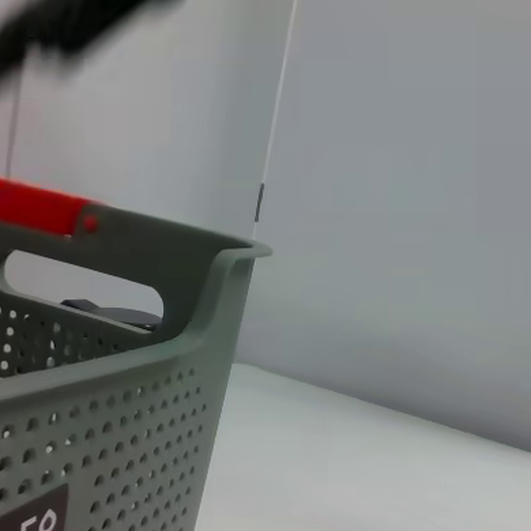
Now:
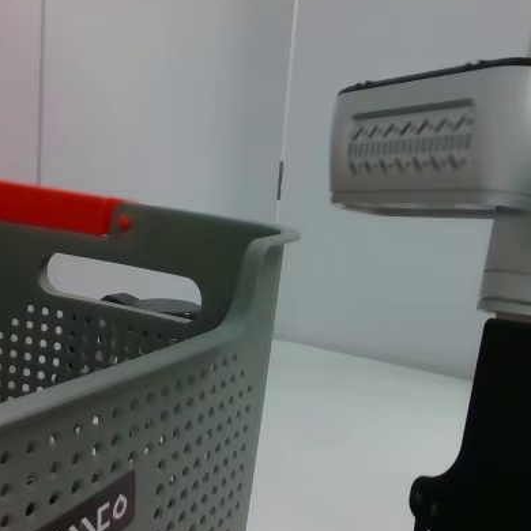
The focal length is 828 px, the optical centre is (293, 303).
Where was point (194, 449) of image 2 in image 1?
[137, 467]
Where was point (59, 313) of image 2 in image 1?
[12, 314]
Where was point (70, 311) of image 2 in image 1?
[24, 312]
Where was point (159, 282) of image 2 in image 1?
[125, 294]
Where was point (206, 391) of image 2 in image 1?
[156, 405]
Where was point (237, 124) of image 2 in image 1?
[220, 141]
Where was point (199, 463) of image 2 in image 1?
[141, 483]
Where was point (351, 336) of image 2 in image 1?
[317, 367]
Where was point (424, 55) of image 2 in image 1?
[413, 90]
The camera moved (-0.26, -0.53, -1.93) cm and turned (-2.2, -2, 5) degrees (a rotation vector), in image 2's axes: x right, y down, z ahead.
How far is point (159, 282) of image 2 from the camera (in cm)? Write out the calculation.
Same point in image 1: (125, 294)
Lens distortion: small
Corrected for the turn = (125, 294) rotated by (2.2, 2, -5) degrees = (153, 276)
Parallax in x = 153 - 159 = -6 px, too small to triangulate
Depth by eye ≈ 78.0 cm
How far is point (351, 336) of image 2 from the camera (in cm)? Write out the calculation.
Same point in image 1: (317, 367)
Lens distortion: small
Corrected for the turn = (317, 367) rotated by (2.2, 2, -5) degrees = (350, 332)
Parallax in y = 332 - 336 = -4 px, too small to triangulate
Depth by eye ≈ 93.5 cm
